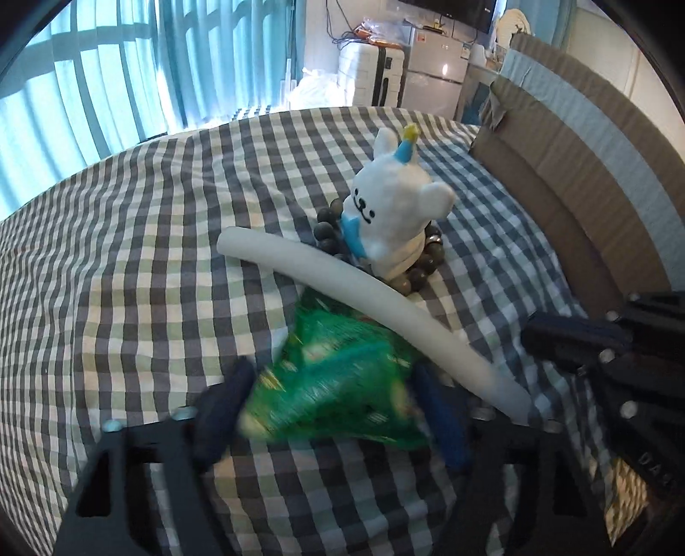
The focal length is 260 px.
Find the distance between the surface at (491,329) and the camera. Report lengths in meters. Approx. 0.127 m
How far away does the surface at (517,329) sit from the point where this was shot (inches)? Approx. 5.0 in
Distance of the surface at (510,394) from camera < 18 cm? Yes
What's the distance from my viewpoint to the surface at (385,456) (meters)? Approx. 0.096 m
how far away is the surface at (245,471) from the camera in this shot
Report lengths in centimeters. Approx. 8.8 cm
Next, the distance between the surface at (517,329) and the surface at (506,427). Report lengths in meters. Approx. 0.086 m
